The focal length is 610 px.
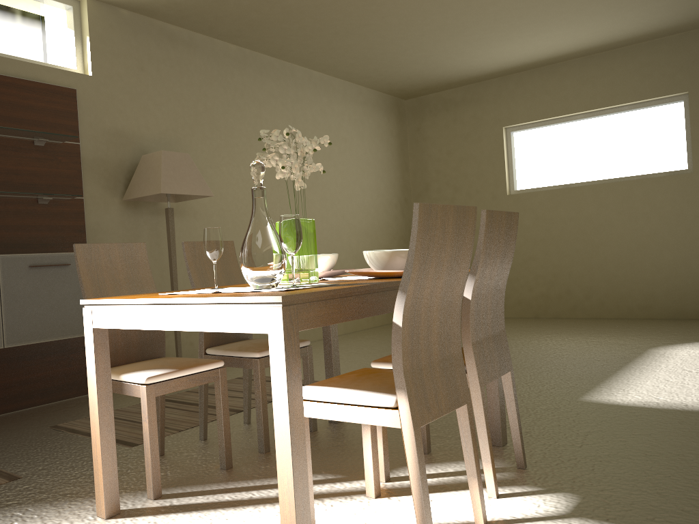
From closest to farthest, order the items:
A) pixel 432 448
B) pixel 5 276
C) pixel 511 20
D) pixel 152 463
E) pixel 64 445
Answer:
pixel 152 463
pixel 432 448
pixel 64 445
pixel 5 276
pixel 511 20

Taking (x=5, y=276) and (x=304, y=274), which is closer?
(x=304, y=274)

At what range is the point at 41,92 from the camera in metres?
4.27

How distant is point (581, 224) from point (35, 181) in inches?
221

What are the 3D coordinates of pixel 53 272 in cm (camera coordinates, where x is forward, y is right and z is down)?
(393, -192, 7)

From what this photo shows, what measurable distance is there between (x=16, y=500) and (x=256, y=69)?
465cm

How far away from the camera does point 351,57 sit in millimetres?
6406

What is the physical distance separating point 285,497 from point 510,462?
47.7 inches

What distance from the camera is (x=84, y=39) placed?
4.66m

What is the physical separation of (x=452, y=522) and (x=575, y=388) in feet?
6.55

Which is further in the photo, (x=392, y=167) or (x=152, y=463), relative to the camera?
(x=392, y=167)

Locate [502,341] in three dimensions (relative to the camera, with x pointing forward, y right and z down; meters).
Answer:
(2.39, 0.61, 0.31)

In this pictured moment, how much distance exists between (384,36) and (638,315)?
405 centimetres

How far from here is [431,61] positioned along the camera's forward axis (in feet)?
22.0

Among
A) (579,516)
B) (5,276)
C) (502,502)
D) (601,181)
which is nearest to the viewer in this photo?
(579,516)

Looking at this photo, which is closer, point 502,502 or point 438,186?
point 502,502

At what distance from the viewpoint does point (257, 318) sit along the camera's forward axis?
1.66m

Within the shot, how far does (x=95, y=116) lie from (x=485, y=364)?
374 centimetres

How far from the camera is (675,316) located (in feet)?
21.1

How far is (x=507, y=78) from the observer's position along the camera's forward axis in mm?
7441

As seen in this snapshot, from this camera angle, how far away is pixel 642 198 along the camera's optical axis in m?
6.59

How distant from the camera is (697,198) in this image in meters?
6.28

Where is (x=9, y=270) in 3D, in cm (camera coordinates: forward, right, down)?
(371, -208, 5)
